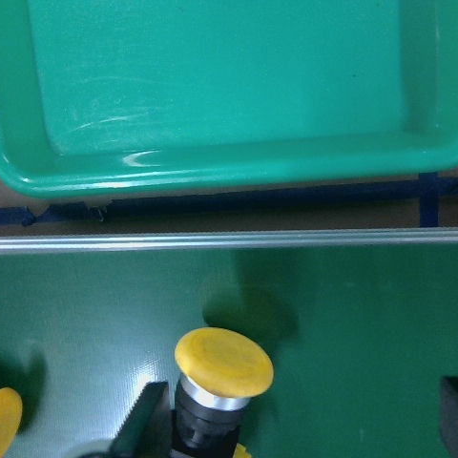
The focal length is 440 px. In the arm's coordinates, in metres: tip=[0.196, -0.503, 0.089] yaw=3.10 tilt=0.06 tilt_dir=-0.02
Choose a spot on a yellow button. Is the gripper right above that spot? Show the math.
Yellow button: pixel (221, 360)
Where the gripper would land: (301, 360)
Gap right in the picture ≈ -0.031 m
Gap up in the picture ≈ 0.007 m
Picture right, in the arm's axes = (cos(yaw), sin(yaw)) = (cos(3.10), sin(3.10)) = (-0.999, 0.042)
Picture up, in the arm's axes = (-sin(yaw), cos(yaw)) = (-0.042, -0.999)
Move = gap right * picture right + gap up * picture up = -0.031 * (-0.999, 0.042) + 0.007 * (-0.042, -0.999) = (0.031, -0.008) m
Goal = tip + move = (0.196, -0.503) + (0.031, -0.008) = (0.227, -0.511) m
Length of the move = sqrt(0.031^2 + (-0.008)^2) = 0.032 m
Lined up (within 0.02 m)? 0.032 >= 0.02, so no
